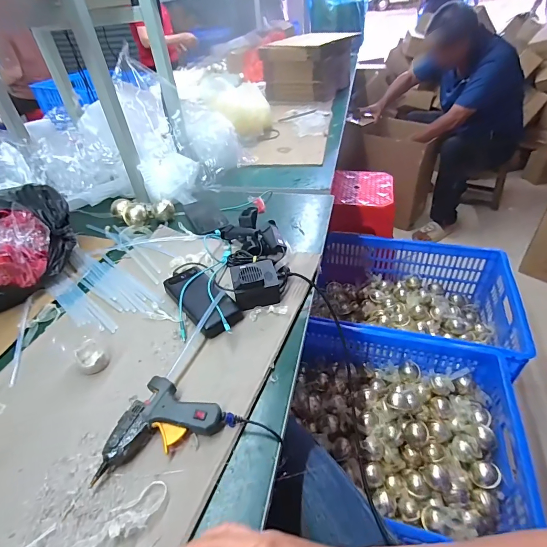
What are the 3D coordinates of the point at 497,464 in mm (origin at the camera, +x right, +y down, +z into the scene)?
(533, 455, 832)

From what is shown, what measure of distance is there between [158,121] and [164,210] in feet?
0.882

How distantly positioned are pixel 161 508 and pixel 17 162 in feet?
2.871

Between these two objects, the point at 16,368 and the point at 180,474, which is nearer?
the point at 180,474

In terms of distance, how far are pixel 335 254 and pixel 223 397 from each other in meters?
1.061

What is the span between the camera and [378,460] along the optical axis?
855mm

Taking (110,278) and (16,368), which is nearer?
(16,368)

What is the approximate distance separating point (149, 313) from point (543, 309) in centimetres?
158.2

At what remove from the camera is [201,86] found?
2.113m

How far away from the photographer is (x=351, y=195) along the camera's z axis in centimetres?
144.1

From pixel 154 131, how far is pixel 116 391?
685 mm

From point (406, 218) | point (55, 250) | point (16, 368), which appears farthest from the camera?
point (406, 218)

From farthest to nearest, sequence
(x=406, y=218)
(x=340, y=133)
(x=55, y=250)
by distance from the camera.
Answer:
(x=406, y=218), (x=340, y=133), (x=55, y=250)

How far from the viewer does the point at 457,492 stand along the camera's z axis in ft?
2.597

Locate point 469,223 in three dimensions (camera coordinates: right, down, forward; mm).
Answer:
(1242, -318, 2193)

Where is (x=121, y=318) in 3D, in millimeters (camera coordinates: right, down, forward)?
(-264, 77, 594)

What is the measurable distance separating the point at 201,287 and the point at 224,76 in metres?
2.035

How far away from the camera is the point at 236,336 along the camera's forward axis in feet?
1.836

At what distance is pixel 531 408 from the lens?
1208 mm

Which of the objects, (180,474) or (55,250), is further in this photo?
(55,250)

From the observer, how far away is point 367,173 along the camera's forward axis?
5.188 feet

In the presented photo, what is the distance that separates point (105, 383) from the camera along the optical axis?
496 millimetres

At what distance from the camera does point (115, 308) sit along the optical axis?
613 millimetres
